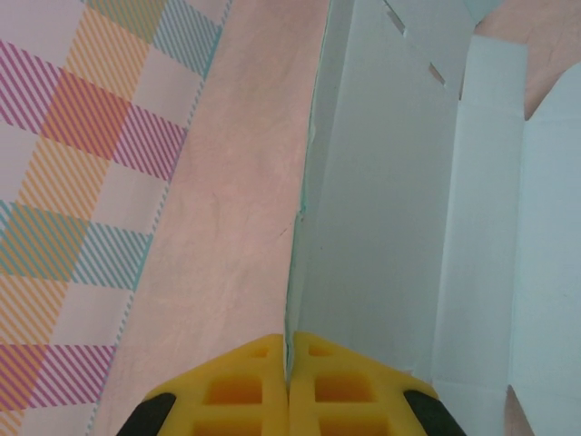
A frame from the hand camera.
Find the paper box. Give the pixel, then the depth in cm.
[390, 200], 14 cm
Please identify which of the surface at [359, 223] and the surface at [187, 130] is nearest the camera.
The surface at [359, 223].
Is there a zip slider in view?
Nope.
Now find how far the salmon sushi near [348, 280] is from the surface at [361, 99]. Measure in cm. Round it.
No salmon sushi in view, so I can't say.
